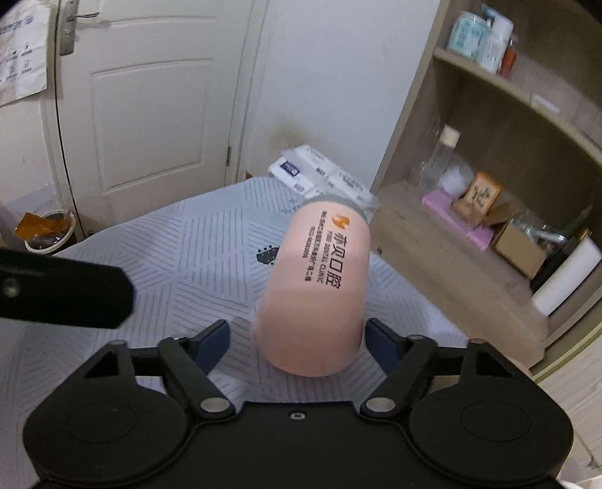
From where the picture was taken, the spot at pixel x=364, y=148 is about 89.3 centimetres away.
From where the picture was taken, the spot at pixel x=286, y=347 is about 12.0 centimetres away.
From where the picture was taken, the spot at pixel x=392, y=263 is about 52.4 centimetres away.
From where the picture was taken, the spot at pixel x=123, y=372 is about 6.5 centimetres away.
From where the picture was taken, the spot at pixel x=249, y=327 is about 17.7 centimetres away.
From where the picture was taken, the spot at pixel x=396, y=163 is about 52.0 centimetres away.
